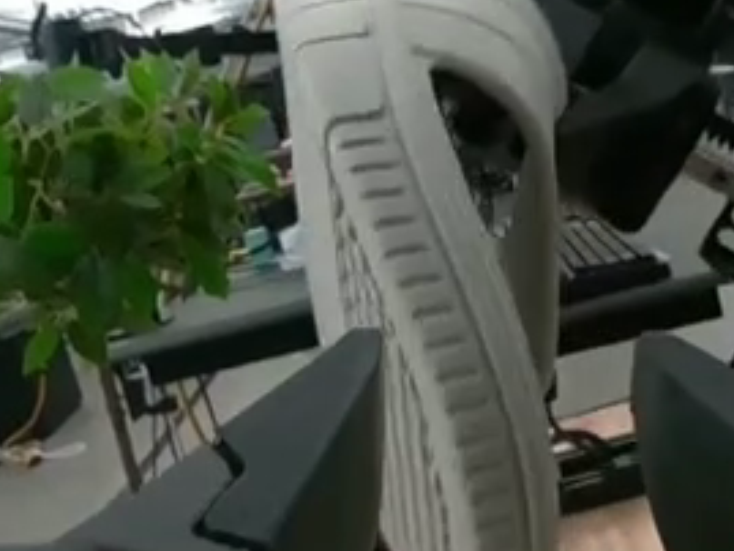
Depth of the surface at [476, 437] from the viewer?
136mm

Depth comparison between the surface at [356, 61] and the surface at [252, 331]: which is farther?
the surface at [252, 331]

depth of the surface at [148, 495]
68mm

hey which is further back, the surface at [181, 328] or the surface at [517, 372]
the surface at [181, 328]

So how far away from us is the surface at [397, 55] in this picture?
152mm

